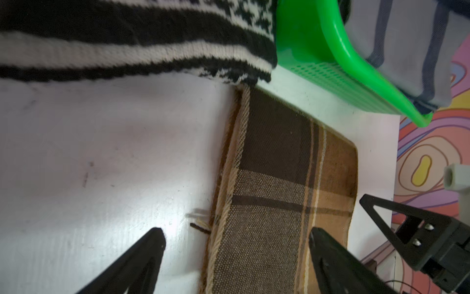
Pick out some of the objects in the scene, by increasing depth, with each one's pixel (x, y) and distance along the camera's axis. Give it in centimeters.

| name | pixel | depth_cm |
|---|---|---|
| black and white knit fabric | [230, 41] | 11.8 |
| green plastic basket | [313, 42] | 14.7 |
| brown plaid cloth | [284, 174] | 18.7 |

